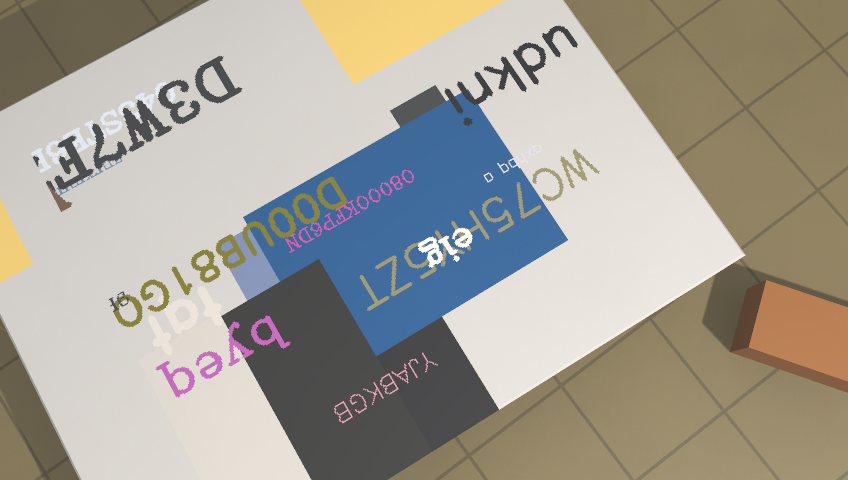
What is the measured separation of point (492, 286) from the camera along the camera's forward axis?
0.245 m

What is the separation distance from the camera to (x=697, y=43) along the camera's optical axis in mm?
329

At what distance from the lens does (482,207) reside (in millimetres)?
251

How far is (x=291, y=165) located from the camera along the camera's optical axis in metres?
0.254

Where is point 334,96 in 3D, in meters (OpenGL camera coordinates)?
(-0.029, 0.046, -0.259)

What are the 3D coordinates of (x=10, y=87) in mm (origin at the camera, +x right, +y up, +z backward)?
(-166, 61, -325)

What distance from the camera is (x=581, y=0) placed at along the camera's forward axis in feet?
1.093

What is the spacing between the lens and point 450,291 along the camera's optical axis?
245 millimetres

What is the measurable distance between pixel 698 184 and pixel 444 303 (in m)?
0.130

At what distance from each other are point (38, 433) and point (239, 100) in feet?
0.477

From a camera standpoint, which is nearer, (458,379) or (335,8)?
(458,379)

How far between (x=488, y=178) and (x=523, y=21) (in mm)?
55

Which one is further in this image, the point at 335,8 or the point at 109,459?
the point at 335,8

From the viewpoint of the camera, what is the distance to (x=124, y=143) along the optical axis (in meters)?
0.256

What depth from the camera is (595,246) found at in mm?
248

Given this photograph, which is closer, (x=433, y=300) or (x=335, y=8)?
(x=433, y=300)

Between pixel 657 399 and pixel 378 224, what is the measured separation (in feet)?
0.417

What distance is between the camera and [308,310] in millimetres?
244

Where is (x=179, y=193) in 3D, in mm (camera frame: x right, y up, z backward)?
(-76, 15, -252)

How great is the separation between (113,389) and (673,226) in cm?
17.6

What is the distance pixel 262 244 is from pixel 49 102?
8.5cm
